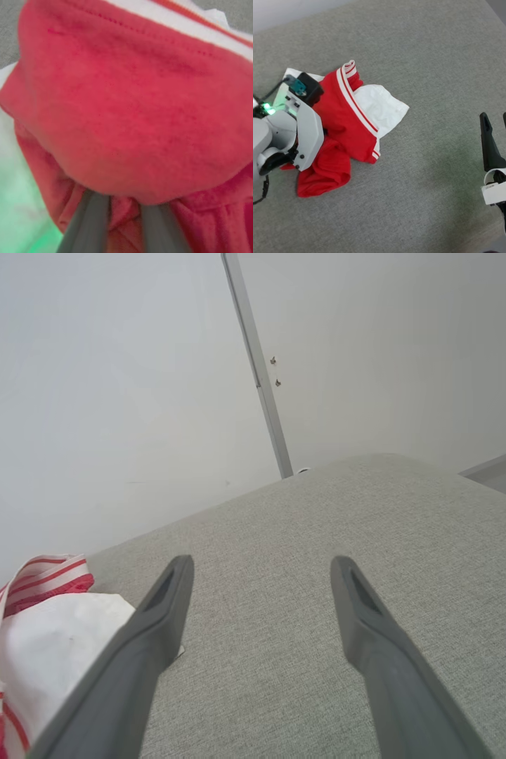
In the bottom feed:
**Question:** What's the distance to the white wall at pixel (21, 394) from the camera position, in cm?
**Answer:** About 48.2 cm from the camera.

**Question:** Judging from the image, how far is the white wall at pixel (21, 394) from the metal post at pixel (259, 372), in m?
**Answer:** approx 0.354 m

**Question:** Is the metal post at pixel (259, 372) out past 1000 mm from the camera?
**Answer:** no

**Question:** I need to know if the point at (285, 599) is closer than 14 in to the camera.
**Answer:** yes

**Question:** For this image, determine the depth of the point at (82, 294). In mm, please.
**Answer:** It's 457 mm away.

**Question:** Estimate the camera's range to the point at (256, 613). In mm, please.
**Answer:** It's about 262 mm away.

